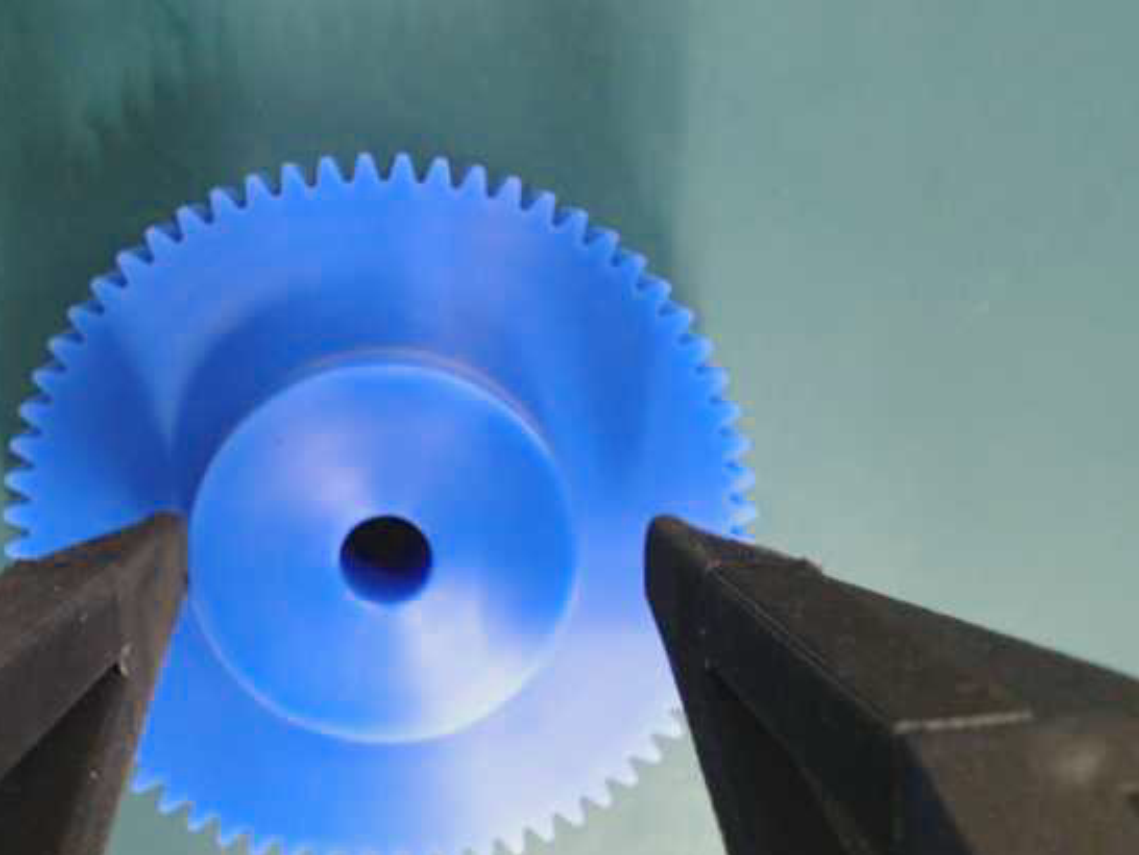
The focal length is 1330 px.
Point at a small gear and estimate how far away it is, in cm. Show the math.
Position in the image: (386, 551)
Opposite edges: (216, 190), (558, 813)
Size in the image = √((558 − 216)² + (813 − 190)²) = 711 px
Actual size ≈ 9.8 cm
Depth = focal length × actual size ÷ size in the image = 1330 × 9.8 ÷ 711 = 18.3 cm
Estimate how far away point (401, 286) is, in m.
0.174
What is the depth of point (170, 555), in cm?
15.5
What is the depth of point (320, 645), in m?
0.175
